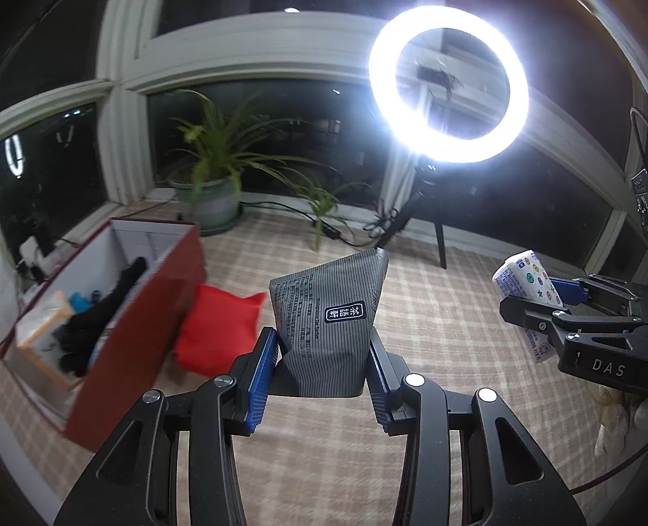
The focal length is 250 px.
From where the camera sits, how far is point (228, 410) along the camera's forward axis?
0.220 feet

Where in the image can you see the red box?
(134,324)

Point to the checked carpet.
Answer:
(466, 324)

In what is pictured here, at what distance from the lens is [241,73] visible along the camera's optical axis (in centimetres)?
37.0

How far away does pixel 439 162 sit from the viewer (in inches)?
13.62

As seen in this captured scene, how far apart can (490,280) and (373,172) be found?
1.165 ft

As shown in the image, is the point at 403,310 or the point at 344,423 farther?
the point at 403,310

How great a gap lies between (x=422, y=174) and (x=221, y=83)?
0.47 meters

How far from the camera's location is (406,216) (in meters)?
0.41

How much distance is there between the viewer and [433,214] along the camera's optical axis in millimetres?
409

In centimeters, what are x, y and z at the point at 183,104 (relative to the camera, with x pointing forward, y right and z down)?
(44.4, -33.1, -40.5)

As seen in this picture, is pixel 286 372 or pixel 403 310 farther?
pixel 403 310

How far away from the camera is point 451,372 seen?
0.28m

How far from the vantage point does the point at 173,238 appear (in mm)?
323

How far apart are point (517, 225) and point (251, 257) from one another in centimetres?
68.2

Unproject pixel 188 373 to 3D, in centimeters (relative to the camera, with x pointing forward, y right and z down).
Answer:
(24.4, -15.2, 12.1)

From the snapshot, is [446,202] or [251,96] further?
[446,202]

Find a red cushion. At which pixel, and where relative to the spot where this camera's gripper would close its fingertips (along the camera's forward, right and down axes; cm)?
(219,328), offset (12.1, -10.8, 2.9)

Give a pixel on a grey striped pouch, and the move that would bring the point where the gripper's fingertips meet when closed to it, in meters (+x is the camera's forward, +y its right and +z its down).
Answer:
[328,320], offset (-0.019, 0.005, -0.012)

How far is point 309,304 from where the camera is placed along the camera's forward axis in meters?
0.12

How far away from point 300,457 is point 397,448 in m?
0.10
